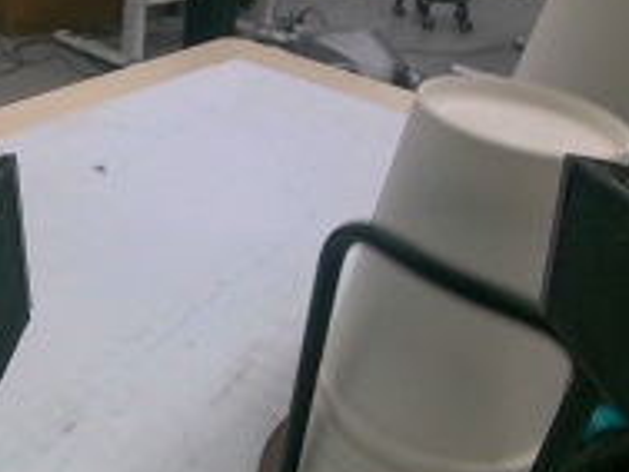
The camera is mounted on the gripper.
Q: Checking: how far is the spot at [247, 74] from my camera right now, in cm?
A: Roughly 63.2 cm.
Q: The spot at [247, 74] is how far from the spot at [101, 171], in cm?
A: About 23.2 cm apart.
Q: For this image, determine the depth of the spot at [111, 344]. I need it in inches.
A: 12.2 in or so.
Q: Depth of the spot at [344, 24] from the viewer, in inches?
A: It's about 123.9 in away.
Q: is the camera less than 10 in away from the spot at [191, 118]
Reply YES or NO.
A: NO
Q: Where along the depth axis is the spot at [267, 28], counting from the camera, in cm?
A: 286.0 cm or so.
